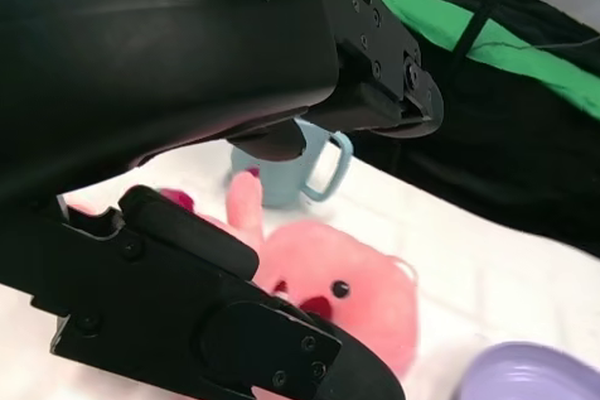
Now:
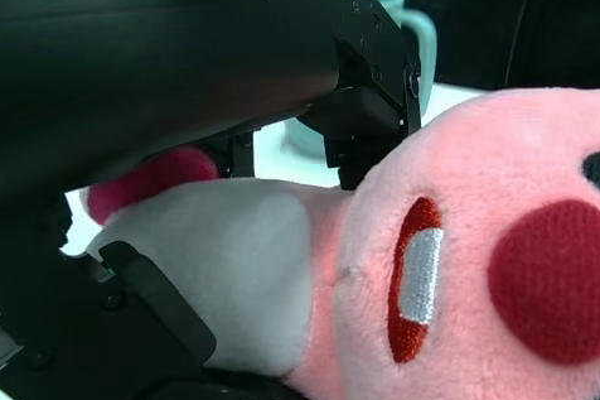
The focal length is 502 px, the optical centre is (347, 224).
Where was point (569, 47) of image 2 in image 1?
[453, 127]
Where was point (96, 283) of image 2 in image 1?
on the gripper
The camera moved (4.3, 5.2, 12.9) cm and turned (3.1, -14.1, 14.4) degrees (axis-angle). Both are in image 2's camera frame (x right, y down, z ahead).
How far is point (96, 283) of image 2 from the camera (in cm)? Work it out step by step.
Same point in image 1: it moves with the camera, so can't triangulate
Depth ≈ 7.6 cm
